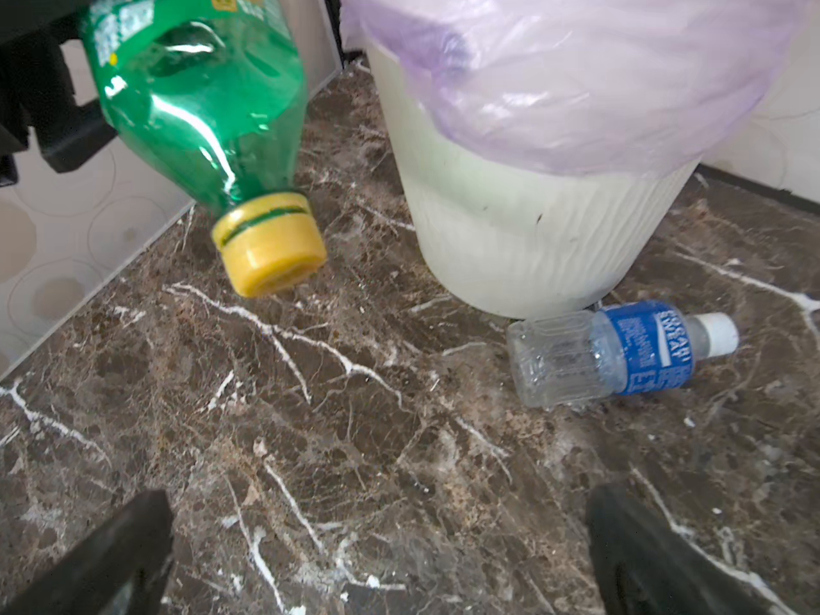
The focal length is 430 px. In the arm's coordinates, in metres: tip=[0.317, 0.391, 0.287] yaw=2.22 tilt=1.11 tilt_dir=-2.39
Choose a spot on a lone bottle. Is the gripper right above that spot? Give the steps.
Lone bottle: pixel (623, 353)
Going straight down, the gripper lands at: (449, 574)
Offset right in the image ≈ 0.141 m
Offset up in the image ≈ 0.119 m
Image right, in the arm's axes = (cos(yaw), sin(yaw)) = (cos(2.22), sin(2.22)) = (-0.605, 0.797)
Image up, in the arm's axes = (-sin(yaw), cos(yaw)) = (-0.797, -0.605)
Move = offset right · image right + offset up · image up = 0.141 · (-0.605, 0.797) + 0.119 · (-0.797, -0.605) = (-0.180, 0.040) m
Goal = tip + move = (0.317, 0.391) + (-0.180, 0.040) = (0.137, 0.431) m
Length of the move = √((-0.180)² + 0.040²) = 0.184 m
Lined up (within 0.02 m)? 0.184 ≥ 0.02, so no
